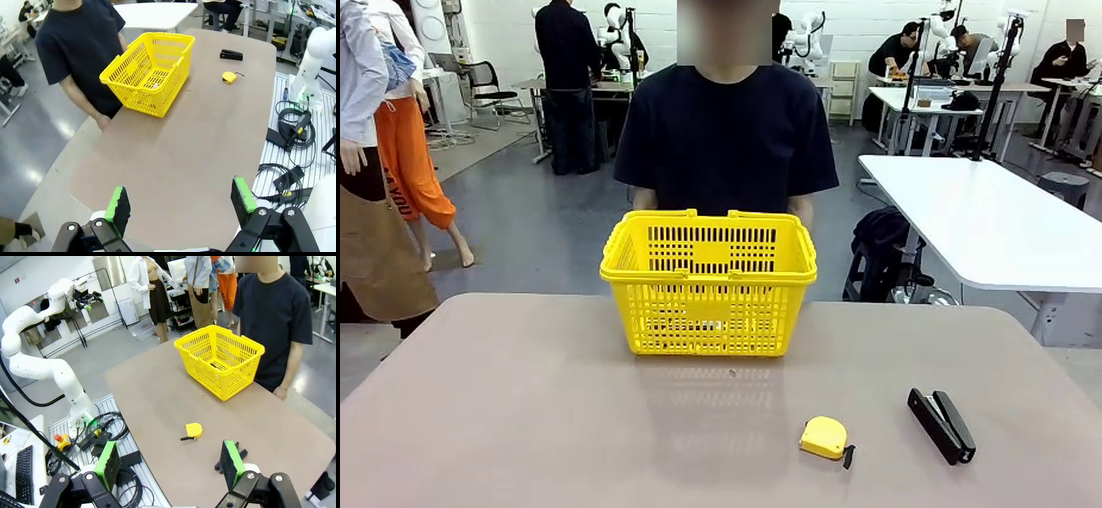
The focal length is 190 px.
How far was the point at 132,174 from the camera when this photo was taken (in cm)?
62.4

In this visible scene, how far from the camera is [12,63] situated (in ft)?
9.879

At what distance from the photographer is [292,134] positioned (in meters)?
0.768

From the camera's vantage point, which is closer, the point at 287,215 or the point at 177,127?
the point at 287,215

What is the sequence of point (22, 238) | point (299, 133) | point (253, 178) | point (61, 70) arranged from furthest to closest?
point (22, 238) → point (299, 133) → point (61, 70) → point (253, 178)

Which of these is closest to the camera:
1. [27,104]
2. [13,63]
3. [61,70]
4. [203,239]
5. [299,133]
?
[203,239]

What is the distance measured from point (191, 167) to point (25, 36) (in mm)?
6299

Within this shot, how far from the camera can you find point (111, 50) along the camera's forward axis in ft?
2.536

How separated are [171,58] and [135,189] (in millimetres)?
604

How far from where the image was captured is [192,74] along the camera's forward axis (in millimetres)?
863

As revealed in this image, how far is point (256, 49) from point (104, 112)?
3.015 feet

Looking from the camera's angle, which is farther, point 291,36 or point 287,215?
point 291,36

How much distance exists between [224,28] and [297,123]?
7.603 ft

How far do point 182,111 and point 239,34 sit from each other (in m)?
2.507

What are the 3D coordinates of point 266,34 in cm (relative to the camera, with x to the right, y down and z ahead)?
(152.6, -157.5, 245.0)

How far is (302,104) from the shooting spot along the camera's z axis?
34.35 inches

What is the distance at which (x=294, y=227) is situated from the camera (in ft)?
0.254

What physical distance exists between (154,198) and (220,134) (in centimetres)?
32.1

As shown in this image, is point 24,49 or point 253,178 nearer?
point 253,178

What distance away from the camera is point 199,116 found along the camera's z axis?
28.47 inches

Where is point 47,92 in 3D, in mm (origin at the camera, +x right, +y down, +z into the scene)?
(-1909, -636, 2460)

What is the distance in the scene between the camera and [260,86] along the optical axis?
0.779 metres

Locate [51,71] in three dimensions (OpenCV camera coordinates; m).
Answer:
(-0.482, -0.254, 0.637)
